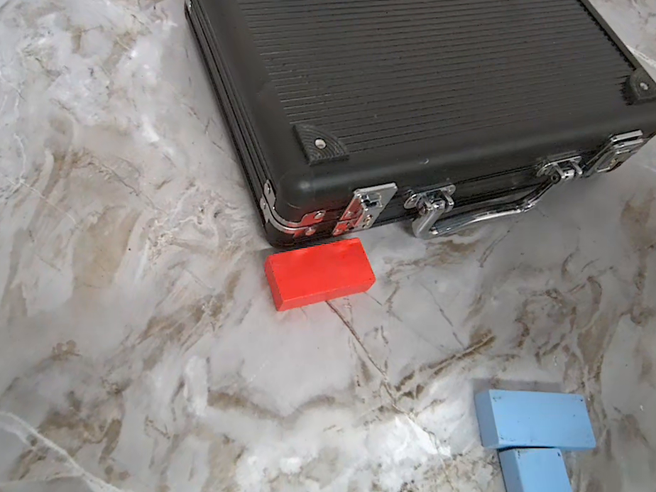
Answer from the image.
Query: Which horizontal direction in the frame leads the ribbed black case at (426, 82) to the blue cube at (525, 419)?
Result: right
Query: To land on the ribbed black case at (426, 82), should the blue cube at (525, 419) move up or down on screen?
Result: up
